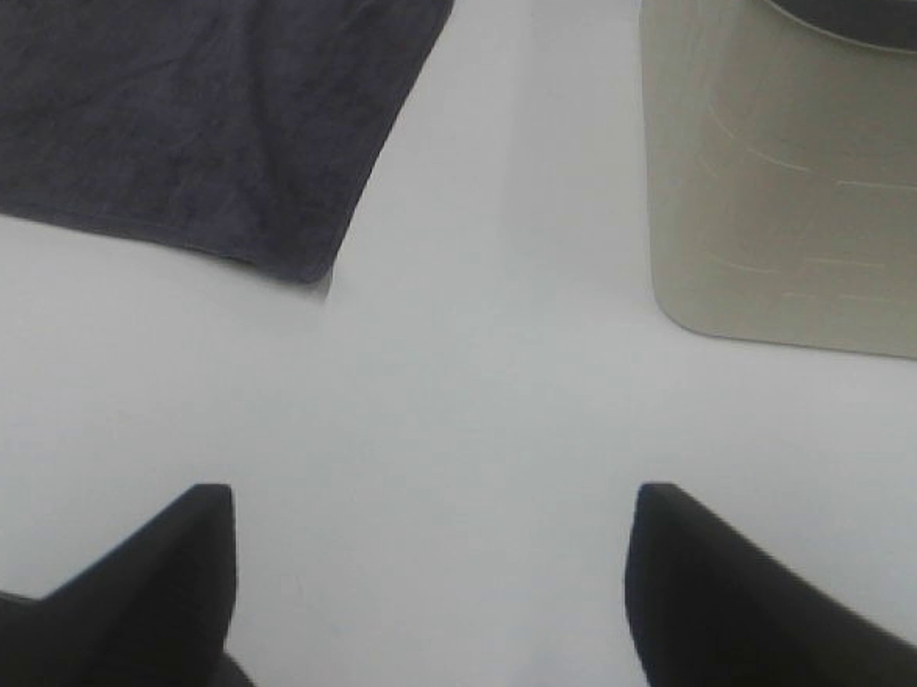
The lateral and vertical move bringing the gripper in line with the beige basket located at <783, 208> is 15cm to the right and 1cm up.
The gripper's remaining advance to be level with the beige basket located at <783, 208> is 22cm.
